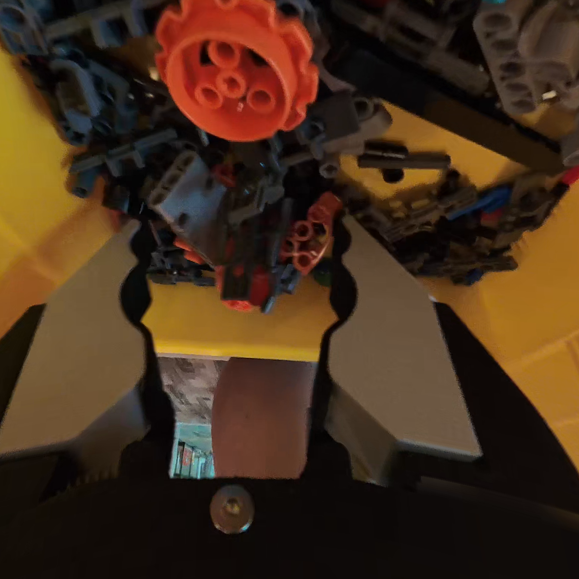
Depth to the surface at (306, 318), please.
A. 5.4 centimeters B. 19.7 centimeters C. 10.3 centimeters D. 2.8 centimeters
B

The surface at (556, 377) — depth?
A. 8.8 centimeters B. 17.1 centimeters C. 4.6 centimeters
B

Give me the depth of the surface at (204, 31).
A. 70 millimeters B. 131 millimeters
A

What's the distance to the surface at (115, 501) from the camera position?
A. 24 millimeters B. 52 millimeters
B

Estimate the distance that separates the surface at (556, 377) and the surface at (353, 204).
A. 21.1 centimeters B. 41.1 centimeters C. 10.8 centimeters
C

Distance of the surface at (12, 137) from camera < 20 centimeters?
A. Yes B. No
A

